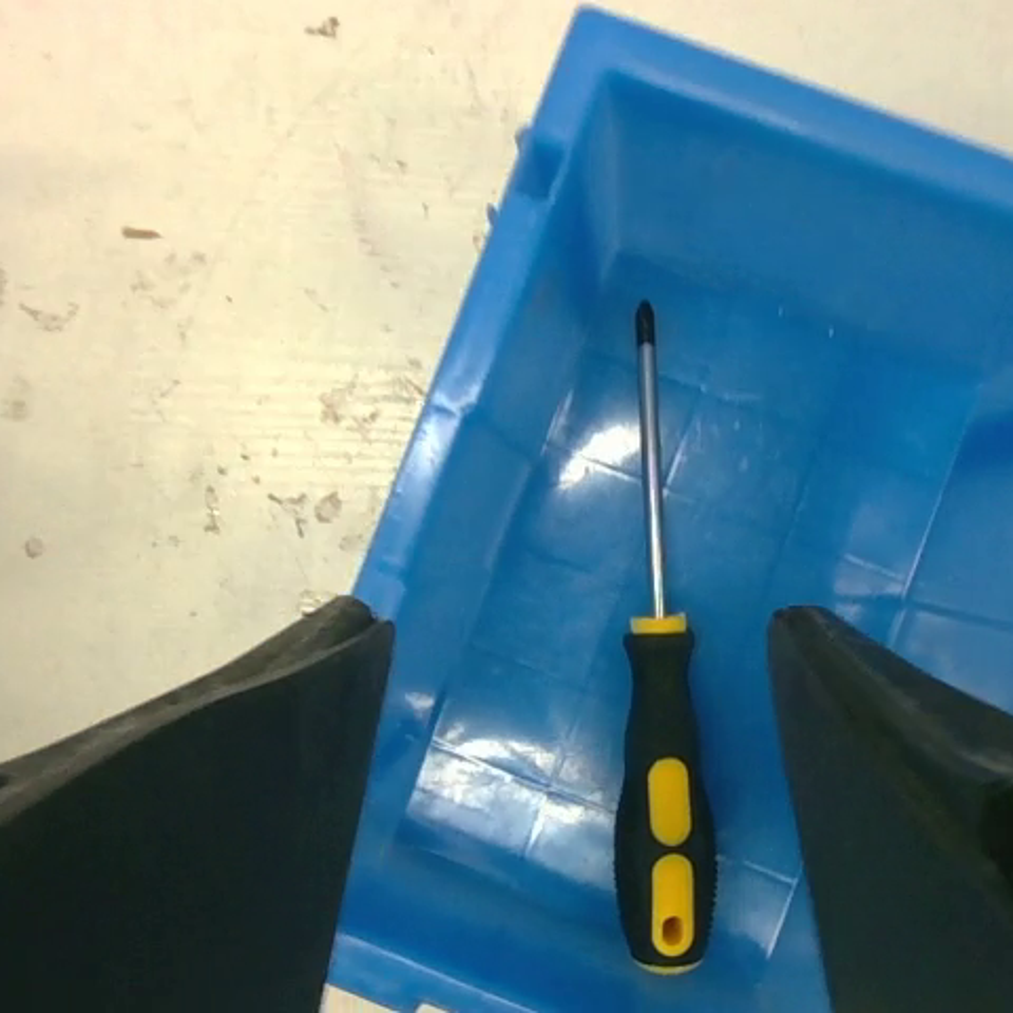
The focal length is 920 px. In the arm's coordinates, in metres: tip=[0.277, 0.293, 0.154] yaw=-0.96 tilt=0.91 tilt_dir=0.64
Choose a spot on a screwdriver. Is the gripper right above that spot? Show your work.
Screwdriver: at (663, 845)
Where the gripper would land: (595, 580)
Offset right in the image ≈ 0.021 m
Offset up in the image ≈ -0.073 m
Image right, in the arm's axes = (cos(yaw), sin(yaw)) = (cos(-0.96), sin(-0.96)) = (0.574, -0.819)
Image up, in the arm's axes = (-sin(yaw), cos(yaw)) = (0.819, 0.574)
Move = offset right * image right + offset up * image up = 0.021 * (0.574, -0.819) + (-0.073) * (0.819, 0.574) = (-0.048, -0.059) m
Goal = tip + move = (0.277, 0.293) + (-0.048, -0.059) = (0.229, 0.234) m
Length of the move = sqrt((-0.048)^2 + (-0.059)^2) = 0.076 m
Lined up (within 0.02 m)? 0.076 >= 0.02, so no
